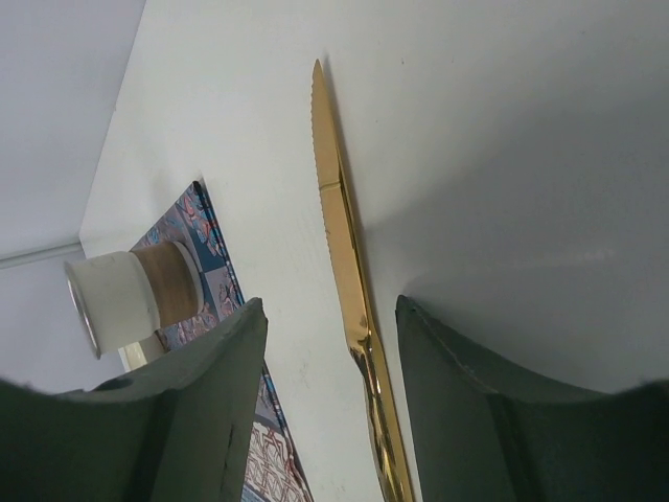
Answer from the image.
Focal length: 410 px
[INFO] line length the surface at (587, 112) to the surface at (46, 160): 53.7 centimetres
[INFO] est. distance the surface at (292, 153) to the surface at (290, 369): 13.1 centimetres
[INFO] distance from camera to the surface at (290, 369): 24.6 centimetres
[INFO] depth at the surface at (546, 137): 9.7 centimetres
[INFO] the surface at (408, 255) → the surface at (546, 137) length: 6.0 centimetres
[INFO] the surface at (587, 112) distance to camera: 8.9 centimetres
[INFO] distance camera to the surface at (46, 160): 45.7 centimetres
